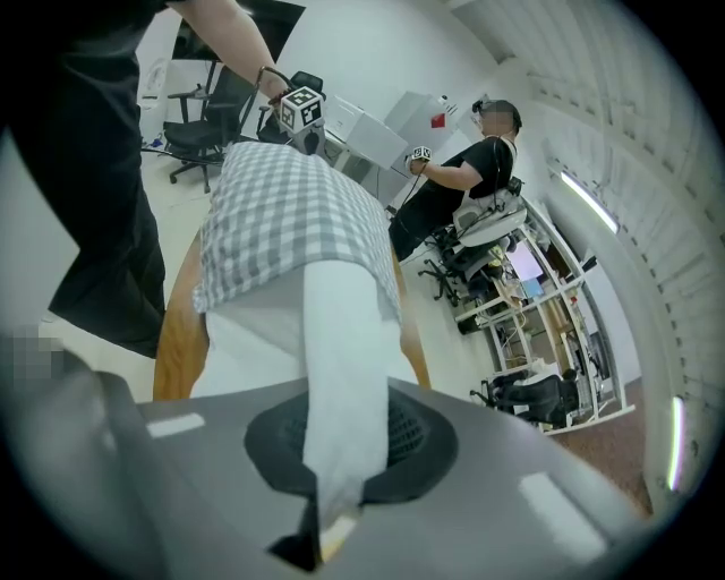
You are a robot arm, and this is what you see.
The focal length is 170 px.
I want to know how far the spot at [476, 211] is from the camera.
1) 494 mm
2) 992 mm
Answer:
2)
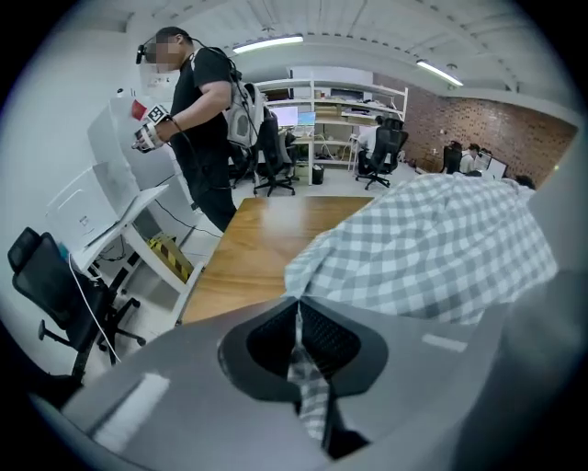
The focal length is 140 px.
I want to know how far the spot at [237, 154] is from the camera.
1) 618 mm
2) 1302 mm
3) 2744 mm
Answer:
3)
